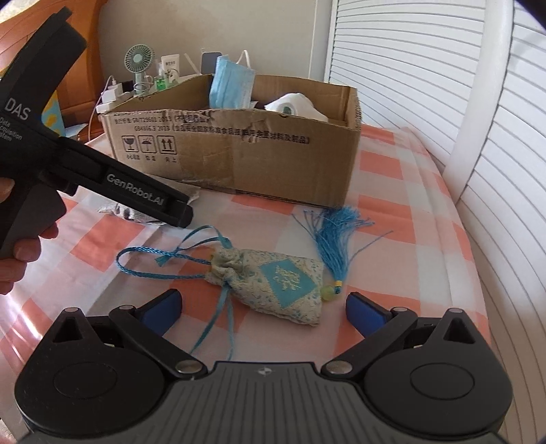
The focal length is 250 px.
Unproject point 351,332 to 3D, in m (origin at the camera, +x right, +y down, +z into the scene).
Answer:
(0.047, 0.064, 0.134)

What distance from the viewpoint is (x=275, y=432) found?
0.035 metres

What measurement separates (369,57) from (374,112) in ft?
0.540

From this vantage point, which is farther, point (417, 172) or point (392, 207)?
point (417, 172)

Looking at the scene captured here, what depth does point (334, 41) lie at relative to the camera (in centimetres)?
74.7

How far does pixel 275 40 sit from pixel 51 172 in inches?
38.44

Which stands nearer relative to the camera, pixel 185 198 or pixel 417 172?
pixel 185 198

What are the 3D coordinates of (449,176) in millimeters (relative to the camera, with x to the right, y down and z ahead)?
(261, -70, 306)

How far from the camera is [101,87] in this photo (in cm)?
67.6

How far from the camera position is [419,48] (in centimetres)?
34.8

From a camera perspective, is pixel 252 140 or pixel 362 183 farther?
pixel 362 183

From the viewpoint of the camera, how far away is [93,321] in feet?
0.231

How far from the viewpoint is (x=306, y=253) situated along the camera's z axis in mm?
184

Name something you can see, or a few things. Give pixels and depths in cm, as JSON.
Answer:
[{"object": "sachet", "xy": [273, 283], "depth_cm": 14.1}]

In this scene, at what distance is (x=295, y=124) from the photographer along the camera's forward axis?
174 mm

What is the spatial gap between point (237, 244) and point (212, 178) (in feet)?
0.241

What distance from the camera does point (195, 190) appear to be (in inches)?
8.71

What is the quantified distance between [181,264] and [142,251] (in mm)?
36
